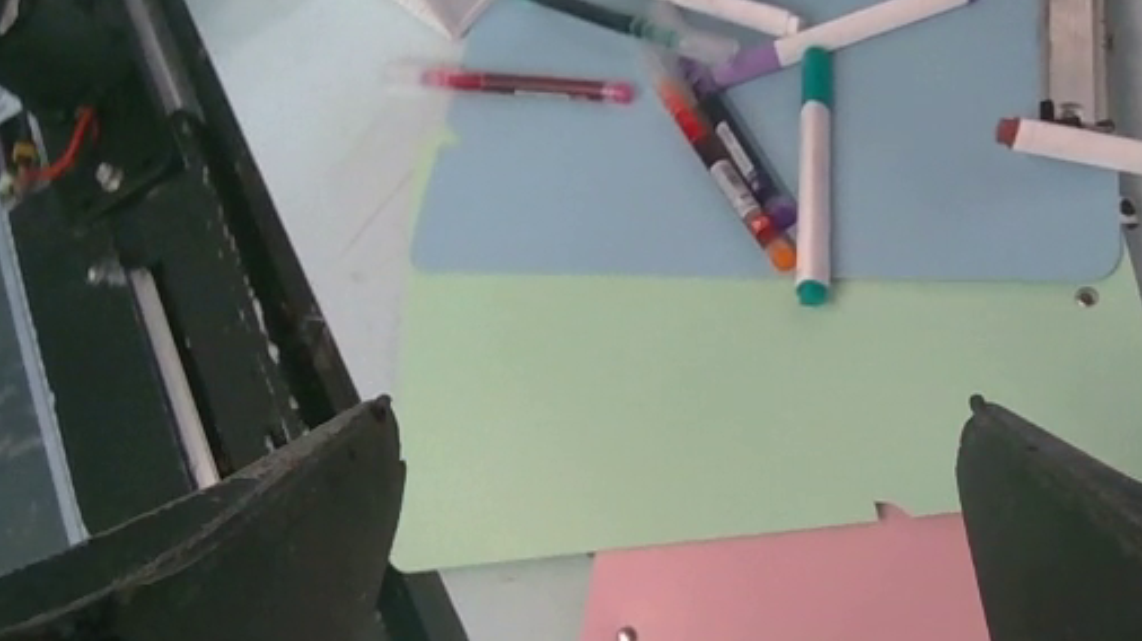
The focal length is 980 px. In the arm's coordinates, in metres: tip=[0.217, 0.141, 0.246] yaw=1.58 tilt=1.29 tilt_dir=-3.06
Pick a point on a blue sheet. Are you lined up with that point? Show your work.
Blue sheet: at (569, 192)
Spot straight below the gripper: (834, 590)
Offset right in the image ≈ -0.111 m
Offset up in the image ≈ 0.181 m
Image right, in the arm's axes = (cos(yaw), sin(yaw)) = (cos(1.58), sin(1.58)) = (-0.009, 1.000)
Image up, in the arm's axes = (-sin(yaw), cos(yaw)) = (-1.000, -0.009)
Move = offset right · image right + offset up · image up = -0.111 · (-0.009, 1.000) + 0.181 · (-1.000, -0.009) = (-0.180, -0.113) m
Goal = tip + move = (0.217, 0.141) + (-0.180, -0.113) = (0.037, 0.028) m
Distance to move = √((-0.180)² + (-0.113)²) = 0.213 m
Lined up (within 0.02 m)? 0.213 ≥ 0.02, so no
